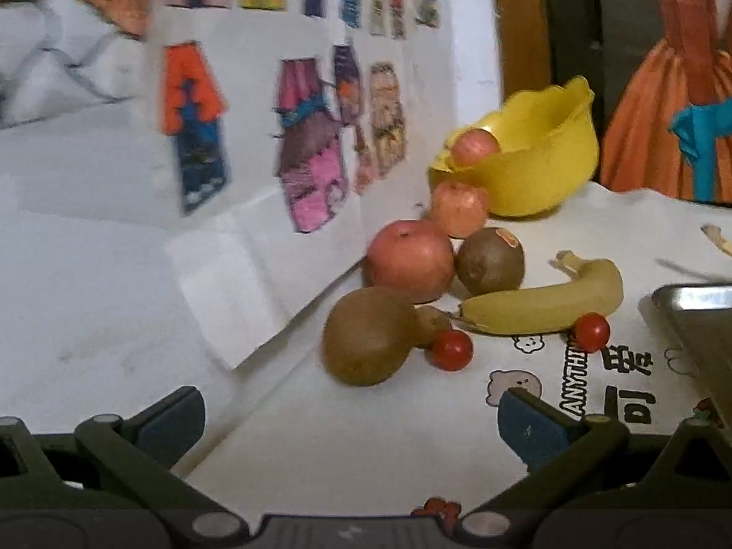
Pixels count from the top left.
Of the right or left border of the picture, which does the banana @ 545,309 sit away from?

Left

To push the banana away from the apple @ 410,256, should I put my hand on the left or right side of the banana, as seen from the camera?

Left

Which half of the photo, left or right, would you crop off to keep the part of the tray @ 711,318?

Left

